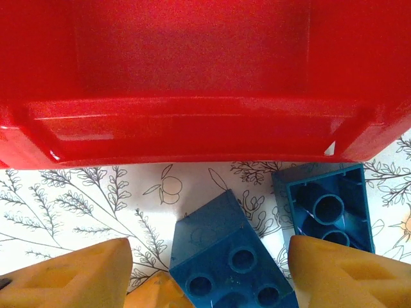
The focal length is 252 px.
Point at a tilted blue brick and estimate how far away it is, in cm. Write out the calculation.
Pixel: (228, 257)
Edge pixels: (186, 296), (265, 247)
Size in the image = √((265 − 186)² + (296 − 247)²) = 93 px
True size ≈ 3.0 cm
Distance = focal length × true size / size in the image = 252 × 3.0 / 93 = 8.1 cm
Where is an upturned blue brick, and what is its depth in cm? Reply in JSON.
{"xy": [330, 209], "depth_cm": 10.4}
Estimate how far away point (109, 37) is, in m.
0.10
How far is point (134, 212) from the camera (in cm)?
11.8
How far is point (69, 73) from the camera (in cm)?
9.5
